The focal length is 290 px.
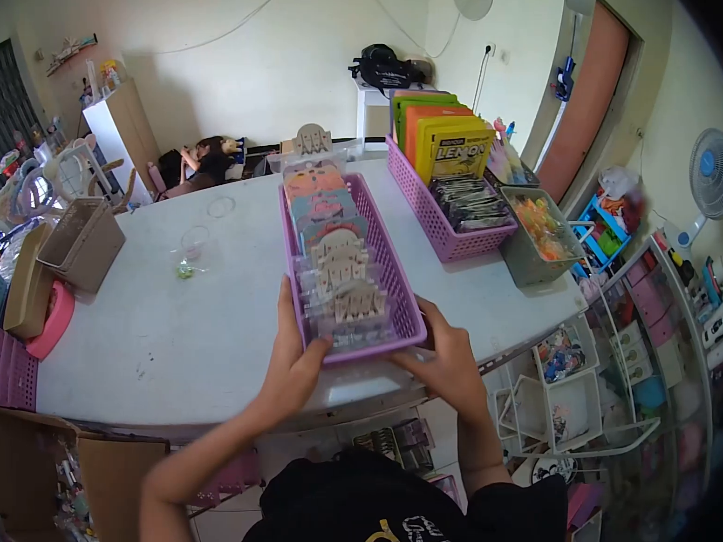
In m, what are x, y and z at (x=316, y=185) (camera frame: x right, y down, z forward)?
(-0.047, -0.092, 0.297)

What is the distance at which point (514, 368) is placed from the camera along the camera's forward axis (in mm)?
1315

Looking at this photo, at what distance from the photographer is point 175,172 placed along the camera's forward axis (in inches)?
75.18

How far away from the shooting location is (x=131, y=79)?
1.291 metres

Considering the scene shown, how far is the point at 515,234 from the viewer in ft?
1.203

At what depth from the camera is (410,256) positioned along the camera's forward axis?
396 millimetres

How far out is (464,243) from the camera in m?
0.363

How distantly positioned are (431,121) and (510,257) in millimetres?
223

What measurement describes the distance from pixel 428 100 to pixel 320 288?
12.95 inches

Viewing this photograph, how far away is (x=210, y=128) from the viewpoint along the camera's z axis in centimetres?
188.7

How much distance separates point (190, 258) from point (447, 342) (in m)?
0.352

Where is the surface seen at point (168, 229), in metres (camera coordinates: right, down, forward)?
(-0.312, -0.067, 0.387)

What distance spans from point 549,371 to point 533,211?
0.960 m

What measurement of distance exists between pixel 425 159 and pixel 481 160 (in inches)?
4.03

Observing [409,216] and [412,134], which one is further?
[409,216]

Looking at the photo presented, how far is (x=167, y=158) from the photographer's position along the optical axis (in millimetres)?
1914

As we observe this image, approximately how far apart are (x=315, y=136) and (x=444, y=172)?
185 mm

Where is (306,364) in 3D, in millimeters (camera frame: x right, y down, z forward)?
(-43, 76, 221)

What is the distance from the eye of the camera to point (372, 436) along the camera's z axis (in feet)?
3.487
